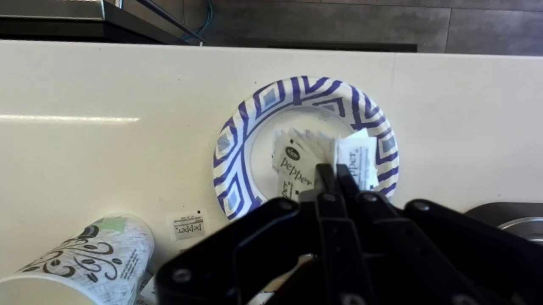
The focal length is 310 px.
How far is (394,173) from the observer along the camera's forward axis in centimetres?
26.0

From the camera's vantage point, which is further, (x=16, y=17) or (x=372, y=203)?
(x=16, y=17)

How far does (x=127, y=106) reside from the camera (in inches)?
10.62

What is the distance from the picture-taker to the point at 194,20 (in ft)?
3.547

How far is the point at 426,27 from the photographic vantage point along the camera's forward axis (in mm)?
1126

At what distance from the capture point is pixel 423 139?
296 mm

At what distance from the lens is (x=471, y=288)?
73mm

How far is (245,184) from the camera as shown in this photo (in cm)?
27.3

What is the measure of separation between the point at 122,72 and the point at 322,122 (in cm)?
17.7

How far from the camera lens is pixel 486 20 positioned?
1131 millimetres

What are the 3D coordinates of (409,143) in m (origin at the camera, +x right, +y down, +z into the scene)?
(0.128, -0.009, 0.295)

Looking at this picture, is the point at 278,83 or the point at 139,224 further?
the point at 139,224

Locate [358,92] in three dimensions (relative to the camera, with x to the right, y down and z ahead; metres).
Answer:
(0.065, -0.047, 0.239)

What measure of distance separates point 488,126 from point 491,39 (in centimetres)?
111.0

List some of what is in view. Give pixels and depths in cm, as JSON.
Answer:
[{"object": "loose pepper sachet", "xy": [187, 225], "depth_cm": 29.4}]

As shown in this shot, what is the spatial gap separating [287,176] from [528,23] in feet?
4.637

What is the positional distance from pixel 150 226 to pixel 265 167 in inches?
4.77

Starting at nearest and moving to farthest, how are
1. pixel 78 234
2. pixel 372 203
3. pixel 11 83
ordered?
pixel 372 203 → pixel 78 234 → pixel 11 83
